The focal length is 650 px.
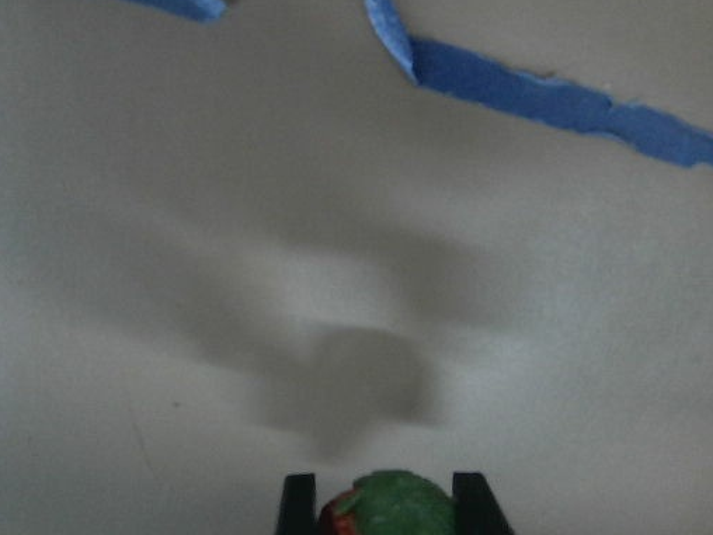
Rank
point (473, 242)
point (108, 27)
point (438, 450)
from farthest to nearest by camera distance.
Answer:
point (438, 450) → point (473, 242) → point (108, 27)

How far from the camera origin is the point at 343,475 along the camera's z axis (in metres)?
0.172

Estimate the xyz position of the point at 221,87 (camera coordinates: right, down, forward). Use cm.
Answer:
(-2.8, -3.7, 13.3)

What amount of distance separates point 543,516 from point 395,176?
0.105 m

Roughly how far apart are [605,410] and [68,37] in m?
0.151

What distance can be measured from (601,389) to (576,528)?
46mm

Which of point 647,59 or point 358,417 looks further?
point 358,417

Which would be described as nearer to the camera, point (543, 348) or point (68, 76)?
point (68, 76)

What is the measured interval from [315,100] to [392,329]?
0.056 meters

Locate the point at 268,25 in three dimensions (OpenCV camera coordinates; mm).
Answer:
(-17, -48, 129)

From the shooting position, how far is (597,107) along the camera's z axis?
137 mm

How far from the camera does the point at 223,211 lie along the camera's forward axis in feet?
0.470

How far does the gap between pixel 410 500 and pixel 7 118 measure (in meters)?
0.114

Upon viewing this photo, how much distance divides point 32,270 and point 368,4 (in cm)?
9.5

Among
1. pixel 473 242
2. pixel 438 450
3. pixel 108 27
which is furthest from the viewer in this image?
pixel 438 450

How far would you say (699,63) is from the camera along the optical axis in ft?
0.443

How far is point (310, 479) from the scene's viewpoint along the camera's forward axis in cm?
15.3

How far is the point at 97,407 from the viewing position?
16.2 centimetres

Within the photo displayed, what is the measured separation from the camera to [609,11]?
0.429ft

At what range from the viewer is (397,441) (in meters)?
0.168

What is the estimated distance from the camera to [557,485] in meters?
0.176

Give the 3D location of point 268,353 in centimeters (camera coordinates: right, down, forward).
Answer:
(-2.1, 2.1, 15.7)

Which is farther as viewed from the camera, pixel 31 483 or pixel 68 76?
pixel 31 483
